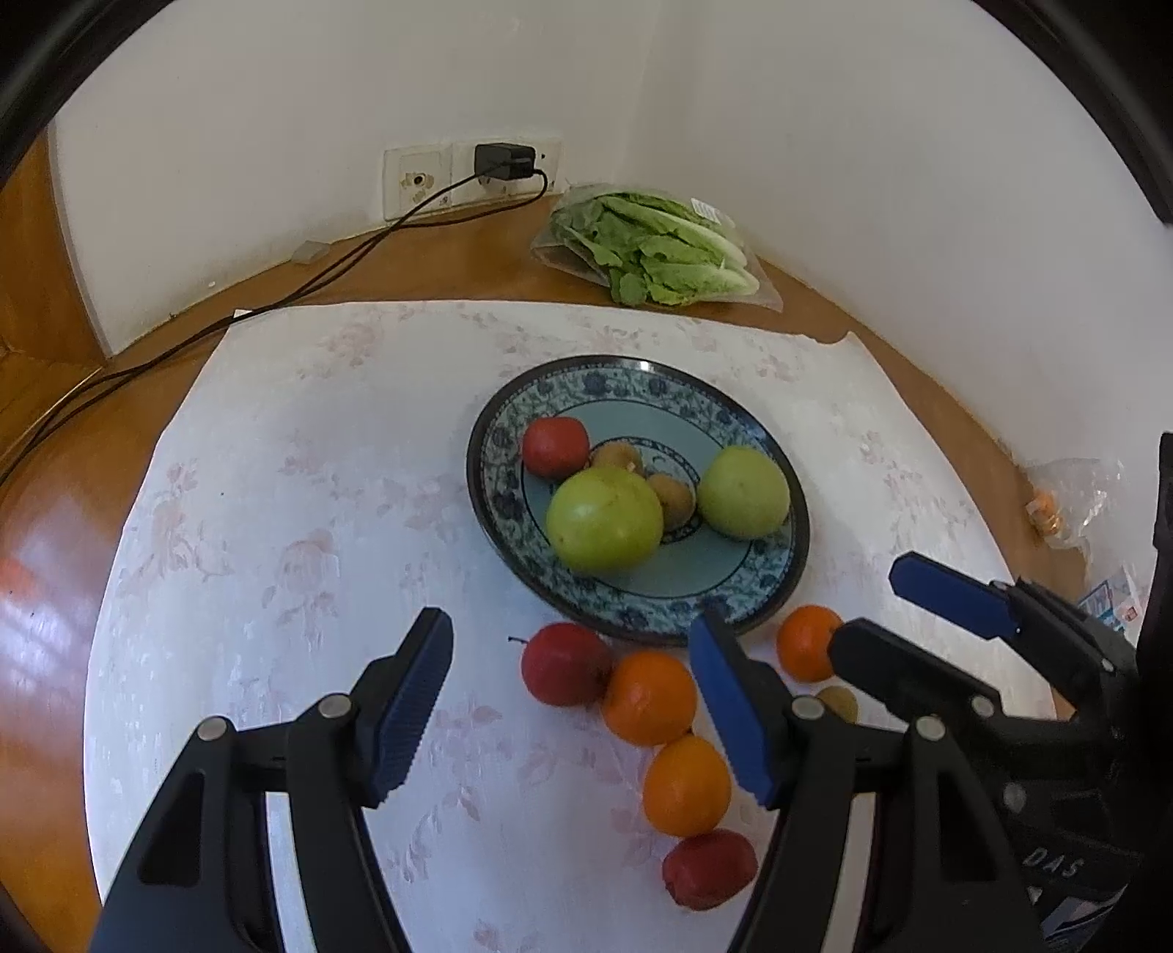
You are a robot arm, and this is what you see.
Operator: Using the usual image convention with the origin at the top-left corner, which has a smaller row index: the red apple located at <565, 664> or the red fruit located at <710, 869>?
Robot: the red apple
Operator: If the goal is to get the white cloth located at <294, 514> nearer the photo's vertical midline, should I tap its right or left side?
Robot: left
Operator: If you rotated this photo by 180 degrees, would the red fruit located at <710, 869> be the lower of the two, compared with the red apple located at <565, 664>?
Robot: no
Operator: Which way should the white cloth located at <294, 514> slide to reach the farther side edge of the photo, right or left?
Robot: right
